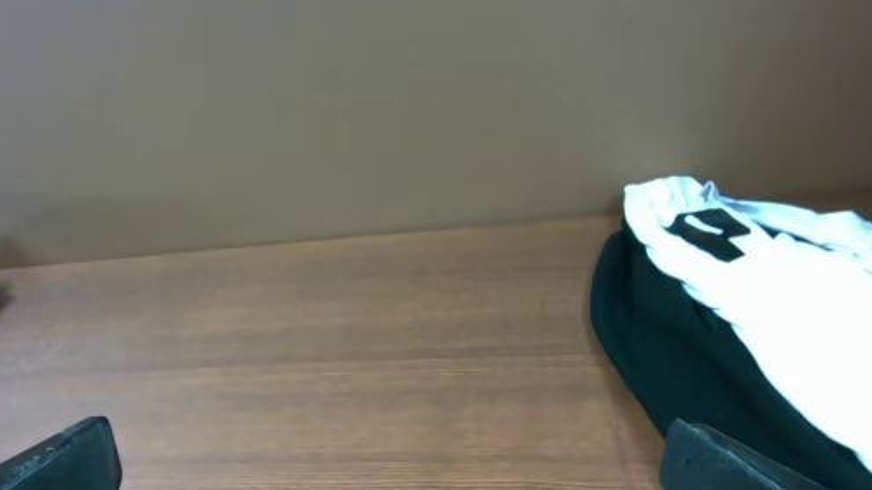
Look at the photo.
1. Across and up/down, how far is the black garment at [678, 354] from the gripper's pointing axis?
7.1 inches to the right, then 6.0 inches down
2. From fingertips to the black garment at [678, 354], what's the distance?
approximately 13.2 inches
